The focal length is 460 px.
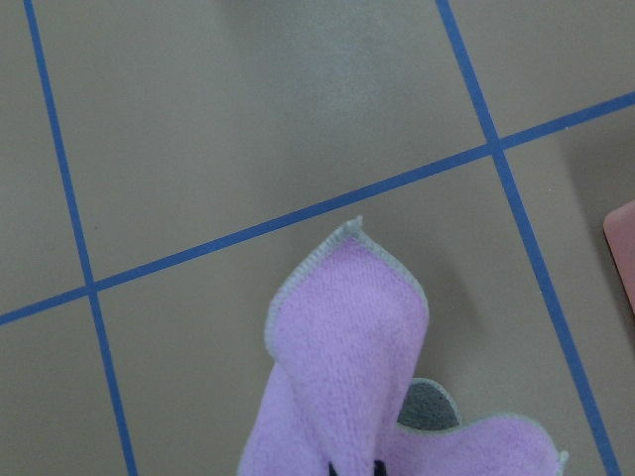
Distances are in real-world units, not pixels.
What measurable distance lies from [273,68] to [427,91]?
0.477 feet

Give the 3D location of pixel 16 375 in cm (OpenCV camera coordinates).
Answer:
(-31.3, 14.4, 47.3)

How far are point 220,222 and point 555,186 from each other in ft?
0.963

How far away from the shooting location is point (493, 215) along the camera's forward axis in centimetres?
38.3

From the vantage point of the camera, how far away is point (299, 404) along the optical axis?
0.179 metres

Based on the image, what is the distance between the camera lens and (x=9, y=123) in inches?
19.61

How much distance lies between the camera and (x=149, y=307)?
44.6cm

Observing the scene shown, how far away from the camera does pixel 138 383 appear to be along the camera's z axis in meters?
0.443

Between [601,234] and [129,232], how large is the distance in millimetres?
423

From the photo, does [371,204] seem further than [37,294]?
No

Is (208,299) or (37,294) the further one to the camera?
(37,294)

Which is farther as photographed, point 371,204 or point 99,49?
point 99,49

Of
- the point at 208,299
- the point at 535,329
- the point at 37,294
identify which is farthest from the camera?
the point at 37,294

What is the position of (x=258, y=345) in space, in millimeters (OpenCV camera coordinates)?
(-55, 100, 420)

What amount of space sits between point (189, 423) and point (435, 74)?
0.389m

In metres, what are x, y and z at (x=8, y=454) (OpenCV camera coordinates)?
(-0.319, 0.225, 0.468)

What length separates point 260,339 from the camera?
16.53 inches

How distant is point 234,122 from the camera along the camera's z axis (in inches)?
17.30

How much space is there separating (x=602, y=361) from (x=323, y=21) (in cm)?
37.6

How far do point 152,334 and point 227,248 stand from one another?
113 mm

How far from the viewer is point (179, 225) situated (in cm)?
44.5

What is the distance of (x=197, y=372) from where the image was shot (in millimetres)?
431

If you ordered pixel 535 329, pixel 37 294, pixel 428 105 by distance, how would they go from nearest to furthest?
pixel 535 329 < pixel 428 105 < pixel 37 294
